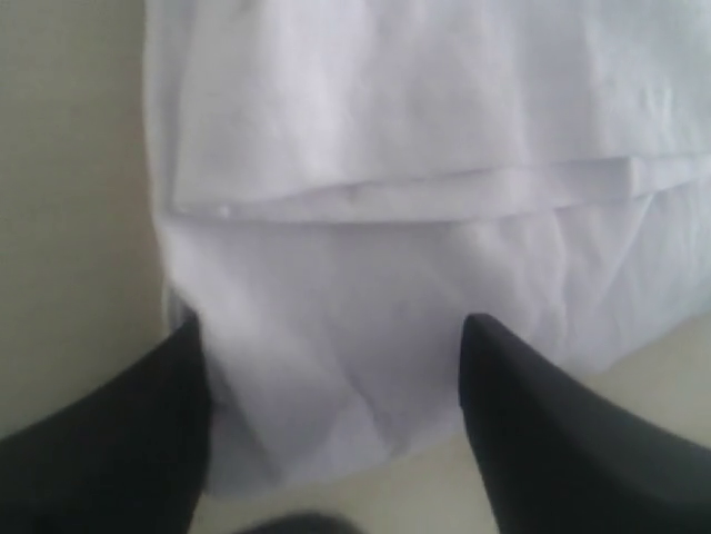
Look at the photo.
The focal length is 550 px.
[INFO] camera depth of the spot at pixel x=118, y=146: 0.10 m.
[INFO] sensor-to-spot at pixel x=533, y=398 distance: 0.09 m.
[INFO] the spot at pixel x=530, y=177 vs the spot at pixel x=357, y=208 nearer camera: The spot at pixel x=357, y=208.
[INFO] viewer distance to the spot at pixel x=393, y=134: 0.13 m.
